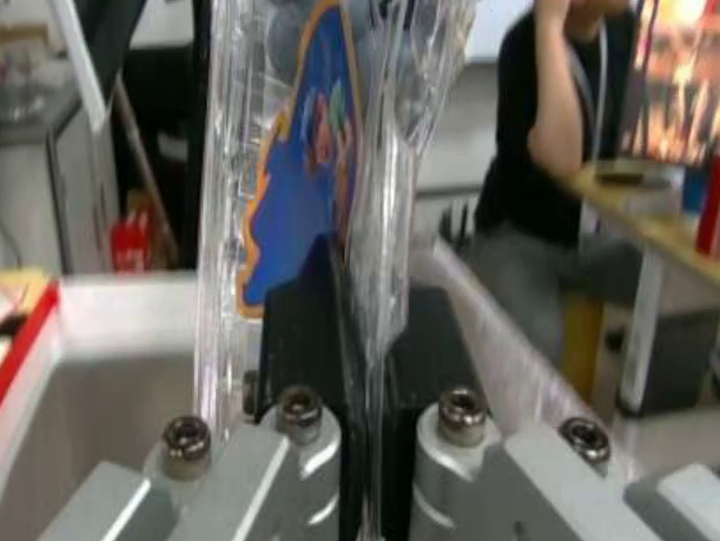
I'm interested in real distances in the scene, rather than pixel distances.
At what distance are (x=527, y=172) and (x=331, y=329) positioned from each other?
1.482m

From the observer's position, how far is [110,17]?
1.040 meters

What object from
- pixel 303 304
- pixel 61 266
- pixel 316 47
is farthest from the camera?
pixel 61 266

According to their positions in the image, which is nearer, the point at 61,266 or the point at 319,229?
the point at 319,229

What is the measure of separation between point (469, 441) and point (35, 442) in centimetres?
21.2

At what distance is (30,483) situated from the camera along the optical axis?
22.4 centimetres

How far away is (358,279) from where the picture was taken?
118 millimetres

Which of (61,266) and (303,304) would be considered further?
(61,266)

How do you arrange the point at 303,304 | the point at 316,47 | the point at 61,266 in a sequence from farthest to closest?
the point at 61,266 → the point at 316,47 → the point at 303,304

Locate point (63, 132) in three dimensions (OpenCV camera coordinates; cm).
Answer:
(-93.7, -32.5, 170.2)

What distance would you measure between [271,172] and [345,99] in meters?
0.030

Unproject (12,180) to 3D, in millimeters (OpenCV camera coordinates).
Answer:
(-1001, -192, 1538)

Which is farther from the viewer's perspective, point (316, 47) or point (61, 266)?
point (61, 266)

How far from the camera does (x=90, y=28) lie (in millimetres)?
1013

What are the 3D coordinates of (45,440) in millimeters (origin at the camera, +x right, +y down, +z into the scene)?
(-142, 58, 244)

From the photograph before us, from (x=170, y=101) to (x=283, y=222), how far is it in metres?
2.617

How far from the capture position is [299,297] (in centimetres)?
11.6

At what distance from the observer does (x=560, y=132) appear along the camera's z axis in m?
1.412

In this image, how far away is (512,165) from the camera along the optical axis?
1.552 metres

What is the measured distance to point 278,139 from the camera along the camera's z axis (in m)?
0.147

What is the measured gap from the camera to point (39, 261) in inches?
64.64

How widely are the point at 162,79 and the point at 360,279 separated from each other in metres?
2.678
